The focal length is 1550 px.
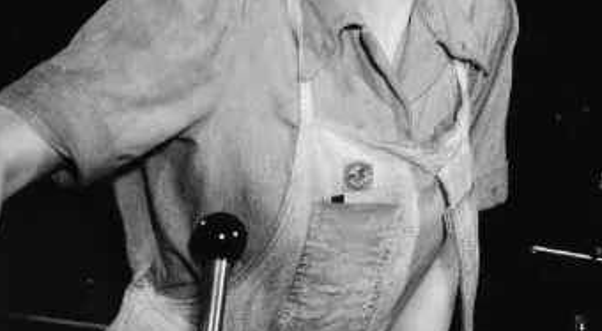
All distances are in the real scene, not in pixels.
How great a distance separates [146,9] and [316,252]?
38cm

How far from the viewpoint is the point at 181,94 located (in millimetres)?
1793

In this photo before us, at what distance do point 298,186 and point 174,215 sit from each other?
155 millimetres

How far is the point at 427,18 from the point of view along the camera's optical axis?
2098mm

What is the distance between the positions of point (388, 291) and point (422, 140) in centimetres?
21

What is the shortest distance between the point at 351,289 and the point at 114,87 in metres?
0.43

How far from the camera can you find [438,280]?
2145 millimetres

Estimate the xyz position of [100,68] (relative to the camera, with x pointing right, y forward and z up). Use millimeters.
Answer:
(-222, 1732, 108)

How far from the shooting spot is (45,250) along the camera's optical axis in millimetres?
4881

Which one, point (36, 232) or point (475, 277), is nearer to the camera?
point (475, 277)

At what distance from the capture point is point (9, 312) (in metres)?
4.19

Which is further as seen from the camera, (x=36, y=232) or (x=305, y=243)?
(x=36, y=232)

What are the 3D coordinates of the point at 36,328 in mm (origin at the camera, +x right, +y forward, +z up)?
(-683, 4085, -421)

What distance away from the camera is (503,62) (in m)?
2.26

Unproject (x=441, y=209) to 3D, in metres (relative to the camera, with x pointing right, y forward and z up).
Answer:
(0.19, 2.05, -0.06)

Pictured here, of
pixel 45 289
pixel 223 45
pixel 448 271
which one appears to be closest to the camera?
pixel 223 45

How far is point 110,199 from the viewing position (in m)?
2.28

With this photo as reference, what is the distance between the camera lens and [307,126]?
6.26 ft

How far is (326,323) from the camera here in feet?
6.46

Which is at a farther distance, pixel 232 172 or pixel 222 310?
pixel 232 172

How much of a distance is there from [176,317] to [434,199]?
373mm

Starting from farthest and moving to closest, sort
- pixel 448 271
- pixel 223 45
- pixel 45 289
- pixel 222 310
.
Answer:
pixel 45 289, pixel 448 271, pixel 223 45, pixel 222 310

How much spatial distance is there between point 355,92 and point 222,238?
1.98ft
